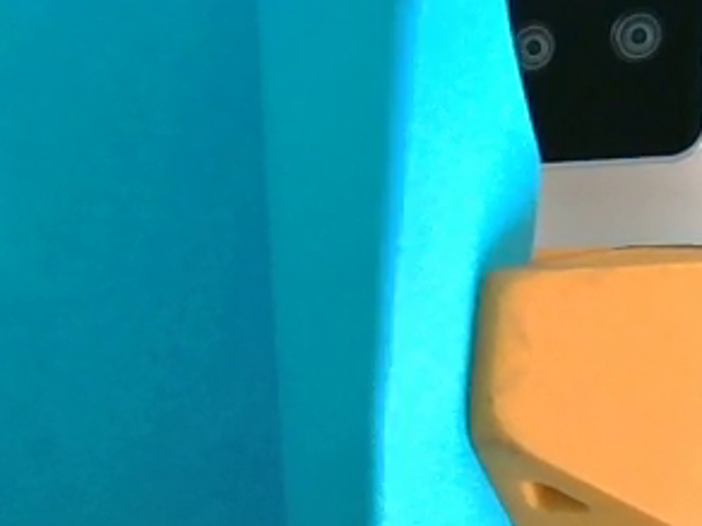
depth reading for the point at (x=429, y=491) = 3.0 inches
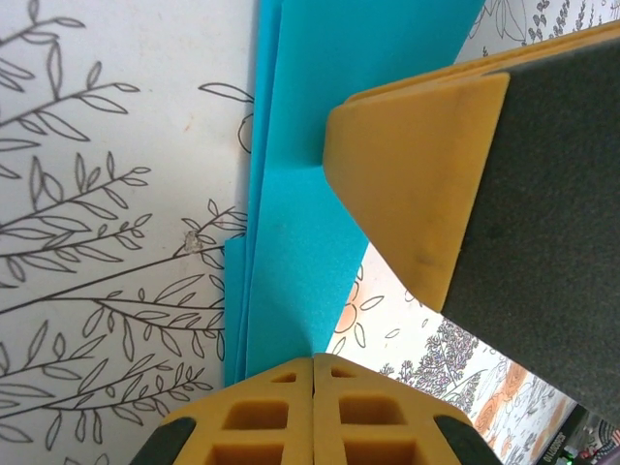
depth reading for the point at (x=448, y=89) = 2.0 inches
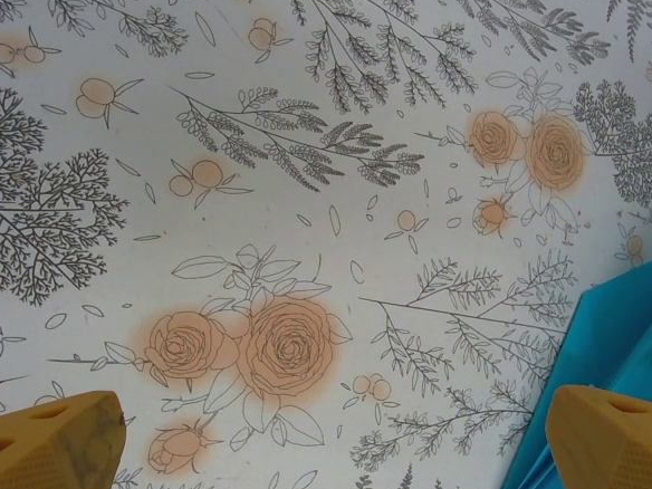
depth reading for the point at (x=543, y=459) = 8.8 inches
